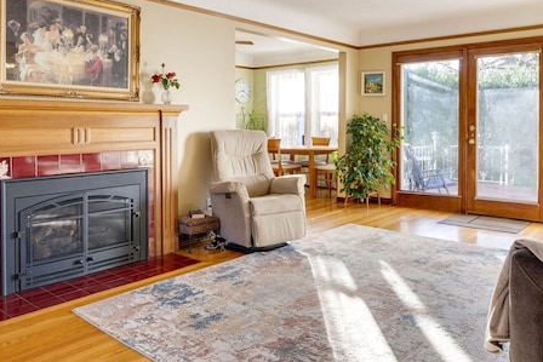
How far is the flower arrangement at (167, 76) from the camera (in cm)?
422.3
